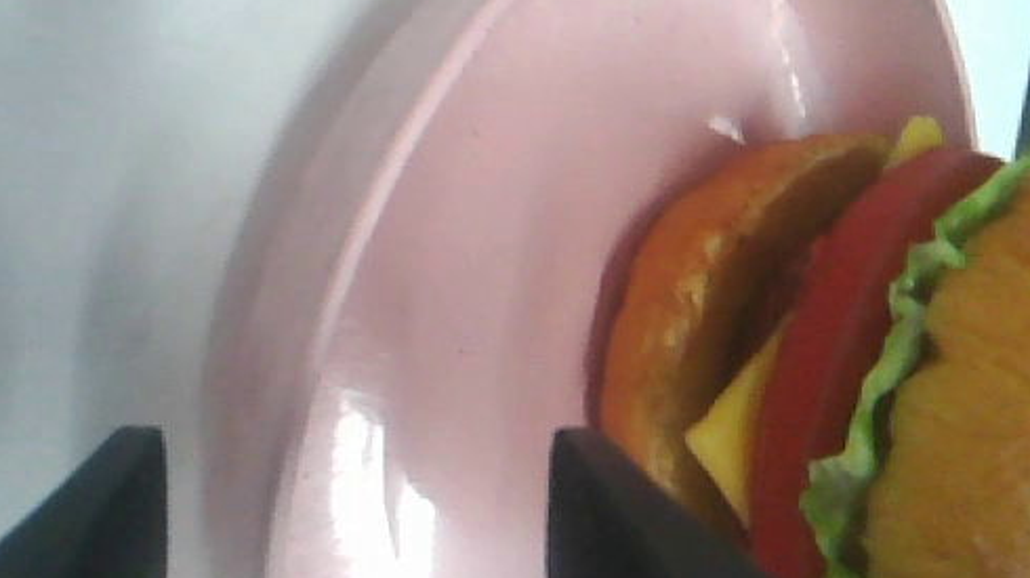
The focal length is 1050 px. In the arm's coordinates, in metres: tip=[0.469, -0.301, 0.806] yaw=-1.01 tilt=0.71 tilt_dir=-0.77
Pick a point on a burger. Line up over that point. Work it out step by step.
Burger: at (820, 354)
Going straight down, the gripper lands at: (173, 398)
Gap right in the image: about 0.085 m
Gap up in the image: about 0.002 m
Image right, in the arm's axes = (cos(yaw), sin(yaw)) = (cos(-1.01), sin(-1.01)) = (0.532, -0.847)
Image up, in the arm's axes = (-sin(yaw), cos(yaw)) = (0.847, 0.532)
Move = gap right * image right + gap up * image up = 0.085 * (0.532, -0.847) + 0.002 * (0.847, 0.532) = (0.047, -0.071) m
Target = tip + move = (0.469, -0.301) + (0.047, -0.071) = (0.516, -0.372) m
Distance to move = sqrt(0.047^2 + (-0.071)^2) = 0.085 m
Lined up already (within 0.02 m)? 0.085 >= 0.02, so no
